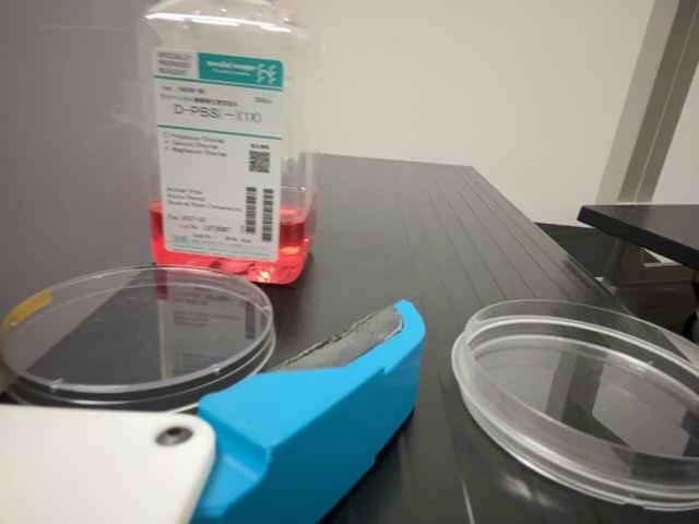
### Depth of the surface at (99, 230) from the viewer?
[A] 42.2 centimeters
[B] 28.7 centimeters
[B] 28.7 centimeters

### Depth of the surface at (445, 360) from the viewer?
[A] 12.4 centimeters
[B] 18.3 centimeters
[B] 18.3 centimeters

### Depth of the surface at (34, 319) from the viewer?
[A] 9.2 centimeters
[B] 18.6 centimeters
[B] 18.6 centimeters

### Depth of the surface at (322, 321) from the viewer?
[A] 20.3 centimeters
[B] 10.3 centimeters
[A] 20.3 centimeters

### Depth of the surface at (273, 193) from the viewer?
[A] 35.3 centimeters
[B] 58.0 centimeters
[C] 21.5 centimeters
[C] 21.5 centimeters

